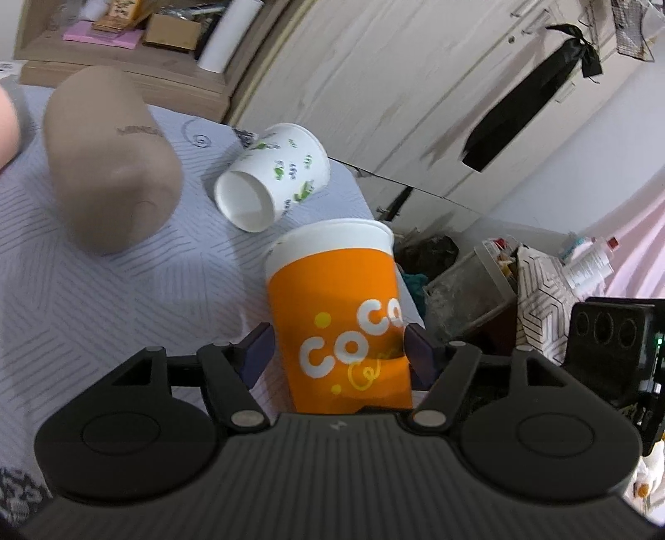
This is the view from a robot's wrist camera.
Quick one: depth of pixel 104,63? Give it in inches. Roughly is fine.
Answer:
About 14in from the camera.
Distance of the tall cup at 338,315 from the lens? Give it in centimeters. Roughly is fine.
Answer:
The depth is 14cm.
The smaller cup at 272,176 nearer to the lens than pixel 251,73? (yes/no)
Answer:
yes
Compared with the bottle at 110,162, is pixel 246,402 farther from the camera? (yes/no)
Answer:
no
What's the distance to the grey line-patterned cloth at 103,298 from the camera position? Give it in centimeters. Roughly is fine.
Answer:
The camera is 14cm from the grey line-patterned cloth at 103,298.
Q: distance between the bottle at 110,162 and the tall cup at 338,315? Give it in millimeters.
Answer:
It comes to 130mm.
